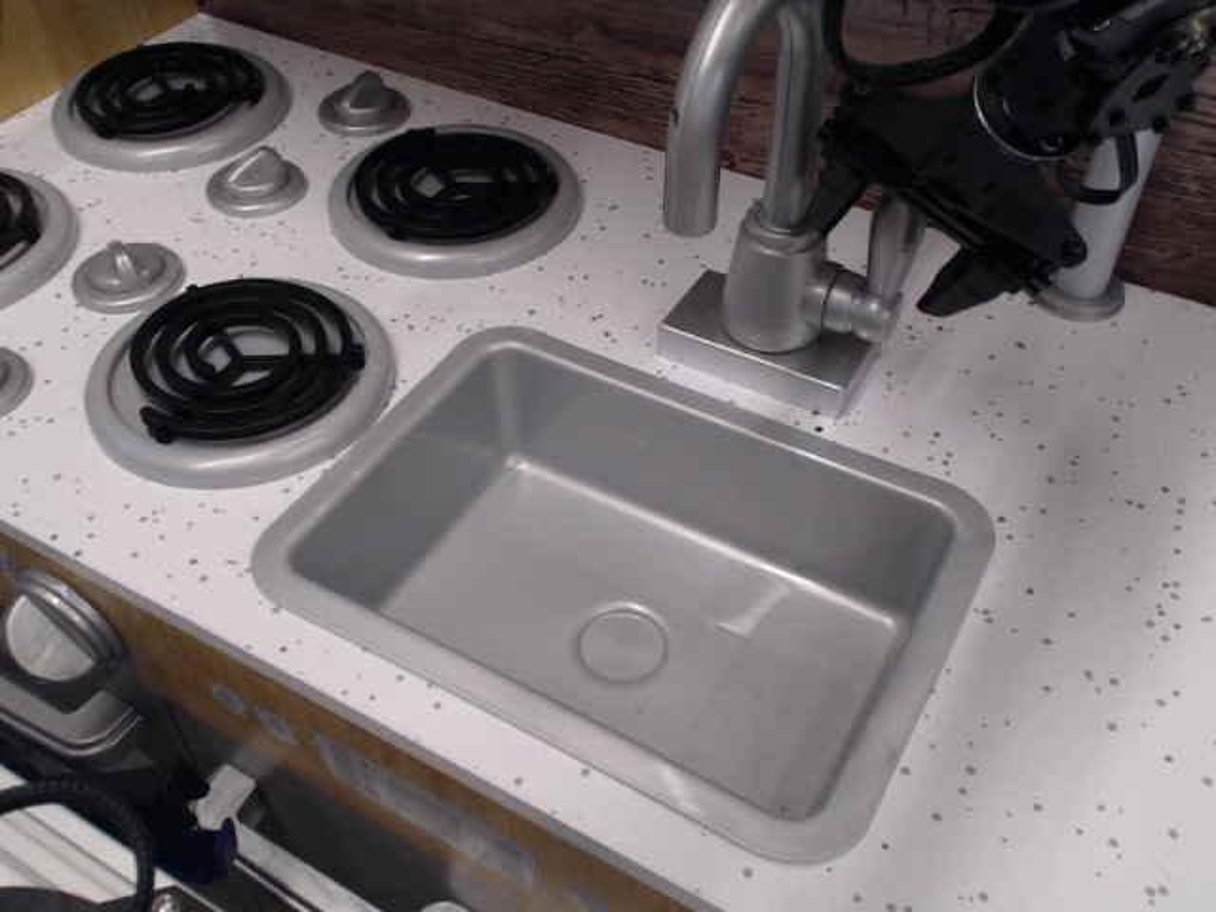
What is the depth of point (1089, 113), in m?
0.343
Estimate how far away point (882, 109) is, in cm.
40.3
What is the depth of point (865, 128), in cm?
41.3
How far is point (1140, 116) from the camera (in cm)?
34.1
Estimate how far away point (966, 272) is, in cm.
42.6
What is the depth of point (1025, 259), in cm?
41.4
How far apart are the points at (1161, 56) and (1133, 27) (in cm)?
1.3
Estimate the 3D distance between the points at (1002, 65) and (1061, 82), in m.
0.027
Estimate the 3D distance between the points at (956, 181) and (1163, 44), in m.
0.103
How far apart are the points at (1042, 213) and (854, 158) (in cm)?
6.8
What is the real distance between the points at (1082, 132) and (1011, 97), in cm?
2.4
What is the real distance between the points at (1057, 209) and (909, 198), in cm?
5.2
